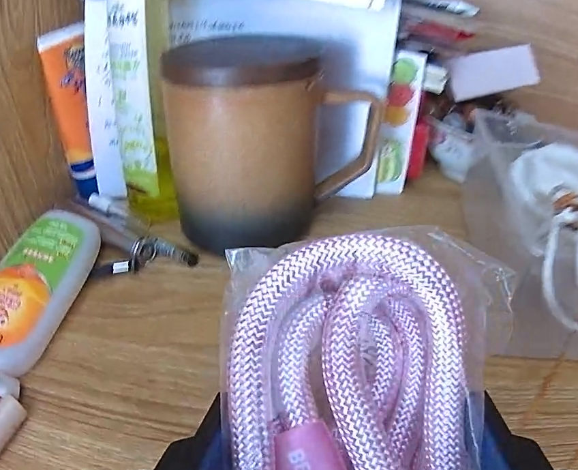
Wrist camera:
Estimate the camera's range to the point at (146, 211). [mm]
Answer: 277
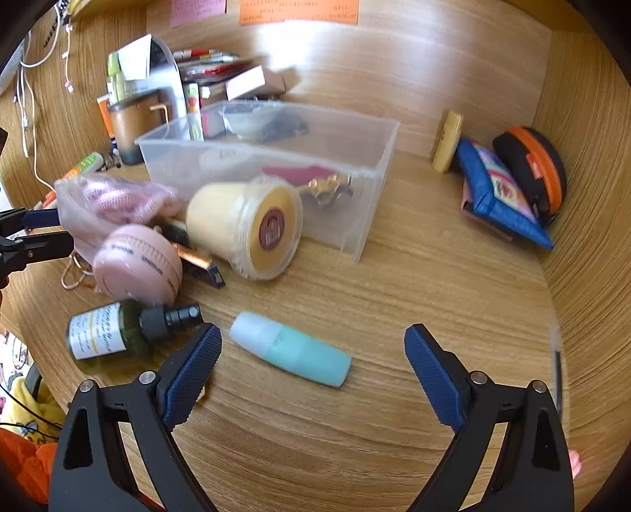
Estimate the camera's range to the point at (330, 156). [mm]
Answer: 298
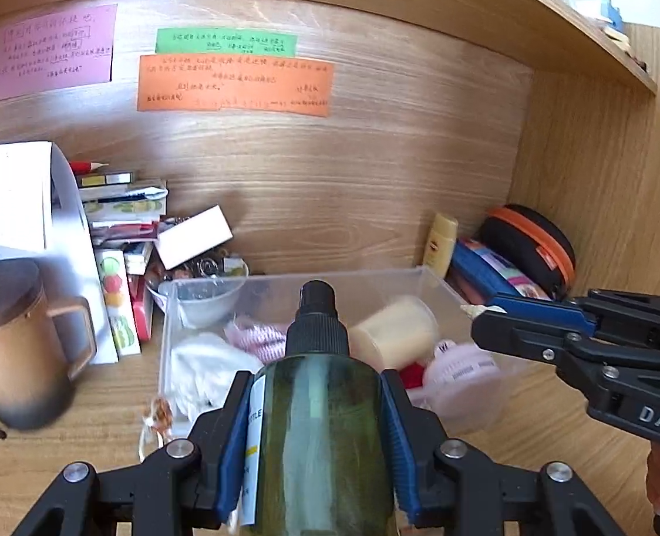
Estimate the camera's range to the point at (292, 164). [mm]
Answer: 397
